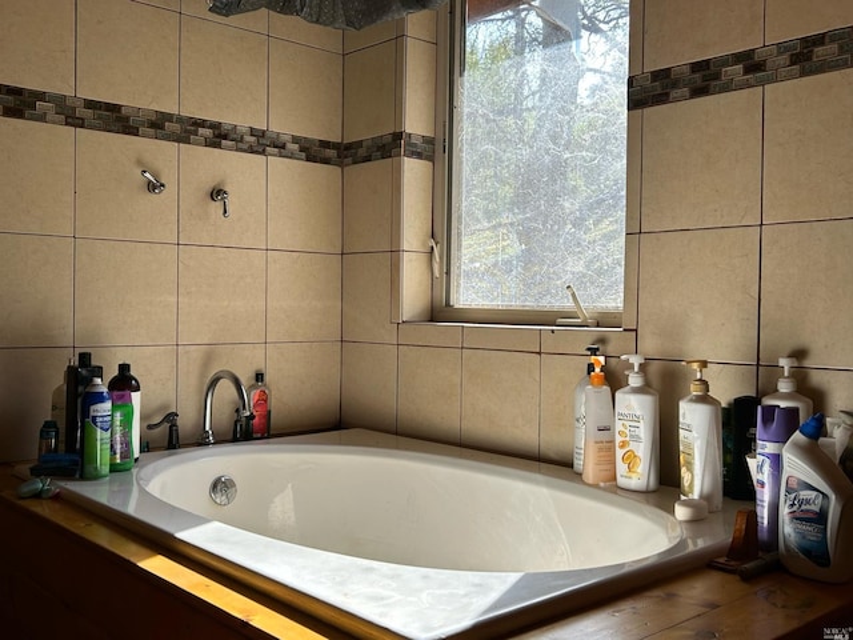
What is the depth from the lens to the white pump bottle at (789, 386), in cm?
169.3
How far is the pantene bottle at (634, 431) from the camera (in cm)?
194.1
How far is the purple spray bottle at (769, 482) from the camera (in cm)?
156.4
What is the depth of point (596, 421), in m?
2.02
